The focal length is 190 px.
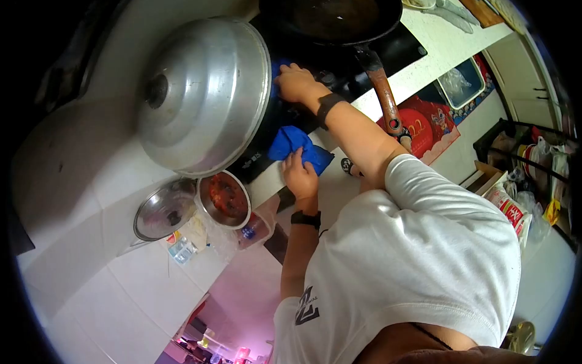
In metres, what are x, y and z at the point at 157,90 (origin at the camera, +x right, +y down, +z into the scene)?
(-0.244, -0.174, 0.251)

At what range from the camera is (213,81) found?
0.841 feet

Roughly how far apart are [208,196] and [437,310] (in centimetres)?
68.0

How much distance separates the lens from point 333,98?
330mm

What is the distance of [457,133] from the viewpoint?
1.01 meters

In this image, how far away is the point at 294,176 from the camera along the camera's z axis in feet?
1.56

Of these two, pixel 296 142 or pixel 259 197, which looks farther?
pixel 259 197

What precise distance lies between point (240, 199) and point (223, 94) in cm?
40.3

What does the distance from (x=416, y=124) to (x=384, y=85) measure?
1.10m

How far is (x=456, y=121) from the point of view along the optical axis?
3.247 feet

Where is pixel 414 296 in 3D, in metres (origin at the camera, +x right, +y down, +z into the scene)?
(0.117, 0.106, 0.125)

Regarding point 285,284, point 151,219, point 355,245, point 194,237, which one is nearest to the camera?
point 355,245

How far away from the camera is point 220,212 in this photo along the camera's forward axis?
606 millimetres

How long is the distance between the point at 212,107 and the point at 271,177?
0.35 metres

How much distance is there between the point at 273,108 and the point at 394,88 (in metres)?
0.38

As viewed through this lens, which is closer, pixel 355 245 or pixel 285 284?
pixel 355 245

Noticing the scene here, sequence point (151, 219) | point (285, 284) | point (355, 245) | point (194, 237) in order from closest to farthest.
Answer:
1. point (355, 245)
2. point (285, 284)
3. point (151, 219)
4. point (194, 237)

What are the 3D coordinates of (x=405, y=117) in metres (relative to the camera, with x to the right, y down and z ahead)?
(0.791, -0.469, 1.086)

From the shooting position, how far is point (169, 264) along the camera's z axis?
0.68m

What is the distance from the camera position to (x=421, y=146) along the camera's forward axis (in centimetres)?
109.3

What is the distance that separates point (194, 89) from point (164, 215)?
43.2cm

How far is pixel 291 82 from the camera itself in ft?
1.19
